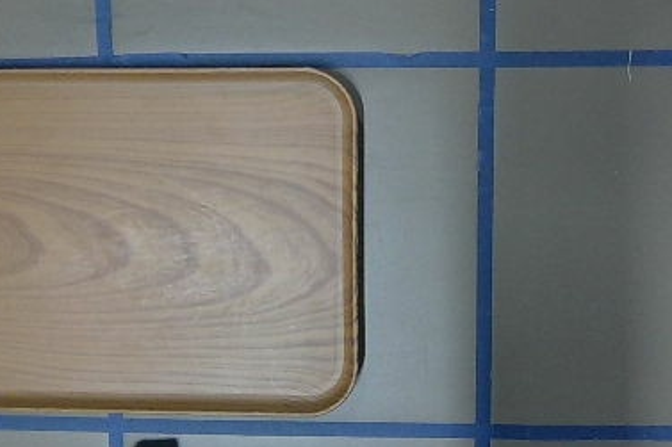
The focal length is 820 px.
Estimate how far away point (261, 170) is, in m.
0.526
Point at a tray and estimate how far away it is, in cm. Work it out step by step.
Position in the image: (111, 241)
Opposite edges: (118, 70), (118, 408)
Apparent size = 408 - 70 = 338 px
Actual size ≈ 22.3 cm
Depth = focal length × actual size / apparent size = 820 × 22.3 / 338 = 54.1 cm
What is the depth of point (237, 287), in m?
0.533
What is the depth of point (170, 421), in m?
0.545
